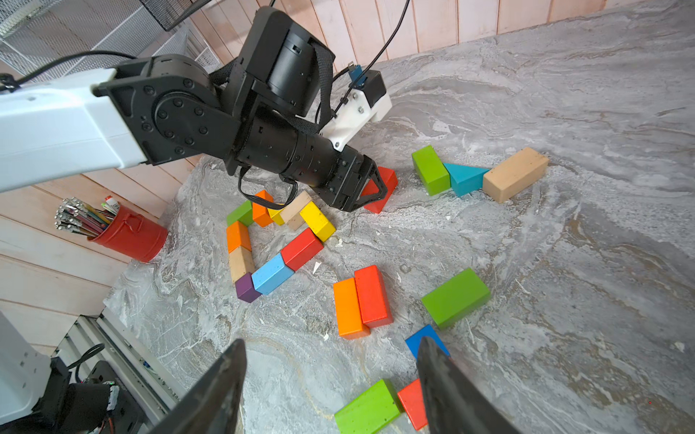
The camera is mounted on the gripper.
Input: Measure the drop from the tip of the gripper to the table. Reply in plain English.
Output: The drop is 20.9 cm.
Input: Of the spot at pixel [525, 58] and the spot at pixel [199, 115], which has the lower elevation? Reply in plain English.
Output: The spot at pixel [525, 58] is lower.
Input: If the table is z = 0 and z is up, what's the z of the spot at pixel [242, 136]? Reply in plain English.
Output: It's 21.0 cm up.
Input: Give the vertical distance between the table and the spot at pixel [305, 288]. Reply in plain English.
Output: It's 0.0 cm up.
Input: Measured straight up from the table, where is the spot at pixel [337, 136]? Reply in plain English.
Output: It's 13.4 cm up.
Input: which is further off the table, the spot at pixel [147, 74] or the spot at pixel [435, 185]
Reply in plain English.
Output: The spot at pixel [147, 74] is higher.
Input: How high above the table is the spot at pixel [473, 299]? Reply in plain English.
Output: Its height is 2.7 cm.
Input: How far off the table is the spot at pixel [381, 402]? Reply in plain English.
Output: It's 2.7 cm up.
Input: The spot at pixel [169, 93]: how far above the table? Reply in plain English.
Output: It's 26.5 cm up.
